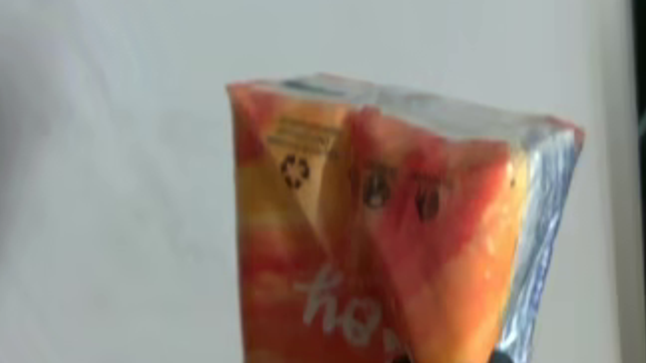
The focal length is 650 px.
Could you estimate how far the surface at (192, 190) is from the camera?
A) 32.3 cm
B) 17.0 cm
A
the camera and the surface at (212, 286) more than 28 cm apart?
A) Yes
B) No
A
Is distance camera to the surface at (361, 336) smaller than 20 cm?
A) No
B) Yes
B
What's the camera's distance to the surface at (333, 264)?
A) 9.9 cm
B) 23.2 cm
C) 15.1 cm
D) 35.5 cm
A
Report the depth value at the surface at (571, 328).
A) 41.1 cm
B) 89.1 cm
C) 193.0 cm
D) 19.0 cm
A
